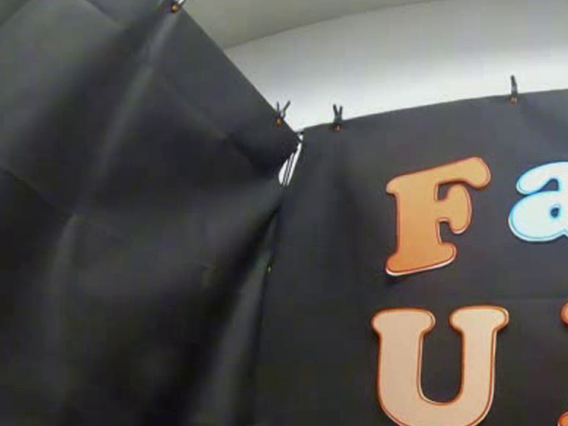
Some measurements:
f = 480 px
Q1. Check: the spot at pixel x=438, y=78 nearer than 840 mm to camera? (yes/no)
A1. no

Q2. Please identify which of the spot at pixel x=170, y=387 and the spot at pixel x=536, y=146 is nearest the camera.
A2. the spot at pixel x=170, y=387

Q3. Which one is closer up, the spot at pixel x=79, y=390 or the spot at pixel x=441, y=295?
A3. Looks like the spot at pixel x=79, y=390.

Q4. how far away is the spot at pixel x=498, y=406 from the camera in this shot
A4. I'd estimate 743 mm.

Q5. Is the gap between the camera and the spot at pixel x=564, y=390 smaller than 500 mm? (yes/no)
A5. no

Q6. distance the spot at pixel x=79, y=390 and the spot at pixel x=498, y=406
A6. ~761 mm

